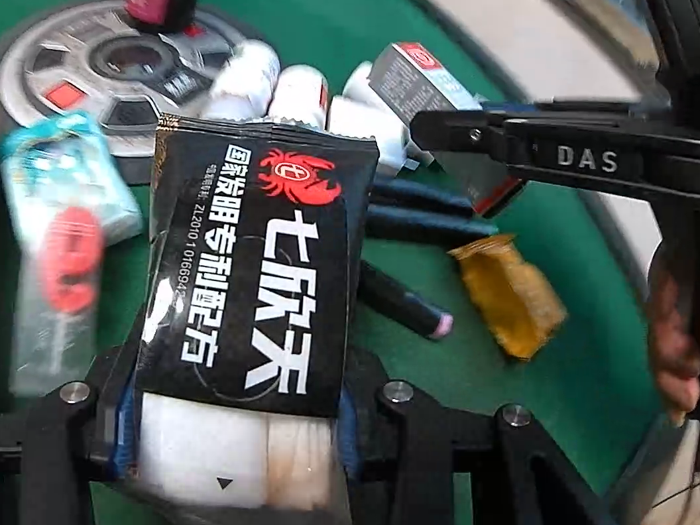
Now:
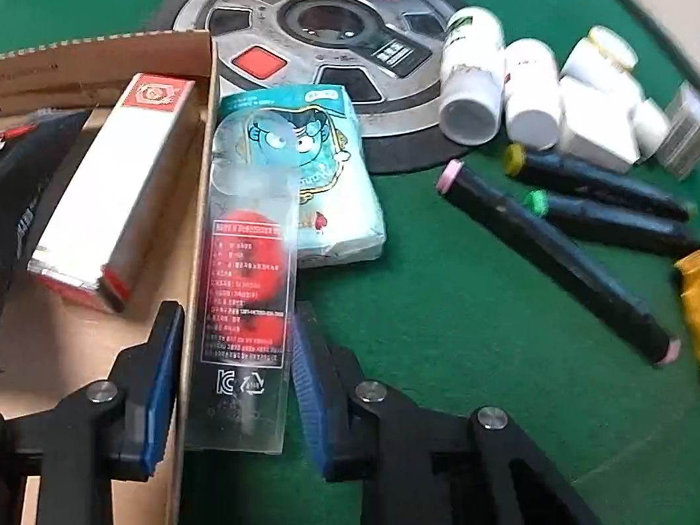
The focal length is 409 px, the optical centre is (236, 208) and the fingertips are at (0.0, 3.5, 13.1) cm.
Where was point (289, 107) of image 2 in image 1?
[53, 137]
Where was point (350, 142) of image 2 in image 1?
[102, 161]
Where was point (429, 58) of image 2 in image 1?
[207, 88]
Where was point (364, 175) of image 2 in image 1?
[117, 186]
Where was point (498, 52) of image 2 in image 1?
[266, 79]
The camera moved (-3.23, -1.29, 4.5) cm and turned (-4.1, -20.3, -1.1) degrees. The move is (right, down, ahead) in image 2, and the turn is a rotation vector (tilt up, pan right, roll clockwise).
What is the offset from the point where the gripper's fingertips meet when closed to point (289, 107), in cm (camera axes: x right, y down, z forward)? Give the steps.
In image 1: (53, 137)
Lens distortion: too large to triangulate
Depth ≈ 16.0 cm
Right of the camera = (x − centre x) × depth / focal length = (289 − 236) × 16.0 / 409 = 2.1 cm
Down from the camera = (y − centre y) × depth / focal length = (107 − 208) × 16.0 / 409 = -4.0 cm
From the fingertips = (right, down, depth) − fingertips = (2.1, -4.0, 16.0) − (0.0, 3.5, 13.1) = (2.1, -7.5, 2.9) cm
Would the fingertips close on that exact spot? no
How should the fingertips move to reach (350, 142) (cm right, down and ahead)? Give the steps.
In image 1: (102, 161)
Lens distortion: too large to triangulate
Depth ≈ 15.0 cm
Right of the camera = (x − centre x) × depth / focal length = (350 − 236) × 15.0 / 409 = 4.2 cm
Down from the camera = (y − centre y) × depth / focal length = (142 − 208) × 15.0 / 409 = -2.4 cm
From the fingertips = (right, down, depth) − fingertips = (4.2, -2.4, 15.0) − (0.0, 3.5, 13.1) = (4.2, -5.9, 1.9) cm
Would the fingertips close on that exact spot? no
